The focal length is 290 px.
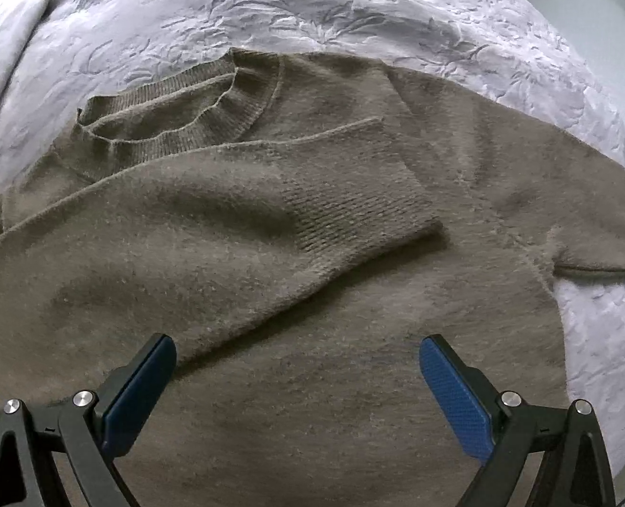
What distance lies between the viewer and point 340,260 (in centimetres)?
14.4

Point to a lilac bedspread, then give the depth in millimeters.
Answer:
(294, 2), 192 millimeters

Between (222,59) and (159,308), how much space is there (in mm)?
172

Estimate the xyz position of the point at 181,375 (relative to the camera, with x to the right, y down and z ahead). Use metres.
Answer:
(-0.062, 0.059, 0.123)

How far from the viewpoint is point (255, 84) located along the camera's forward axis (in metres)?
0.167

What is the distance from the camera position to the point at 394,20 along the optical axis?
197 mm

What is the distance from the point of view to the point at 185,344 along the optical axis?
0.124m

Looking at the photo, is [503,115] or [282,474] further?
[503,115]

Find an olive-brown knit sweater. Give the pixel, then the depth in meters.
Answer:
(246,269), 0.138 meters

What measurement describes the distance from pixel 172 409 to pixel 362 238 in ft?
0.420

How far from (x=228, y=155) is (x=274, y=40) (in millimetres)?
118

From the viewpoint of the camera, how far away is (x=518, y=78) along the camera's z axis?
19.9cm

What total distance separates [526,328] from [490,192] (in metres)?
0.091

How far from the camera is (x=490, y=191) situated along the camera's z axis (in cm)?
16.7

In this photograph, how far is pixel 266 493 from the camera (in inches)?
4.20

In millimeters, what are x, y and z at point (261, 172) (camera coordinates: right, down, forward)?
(-27, -44, 152)

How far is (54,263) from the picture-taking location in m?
0.127

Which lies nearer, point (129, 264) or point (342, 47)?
point (129, 264)

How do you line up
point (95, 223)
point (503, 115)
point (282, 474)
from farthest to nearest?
1. point (503, 115)
2. point (95, 223)
3. point (282, 474)
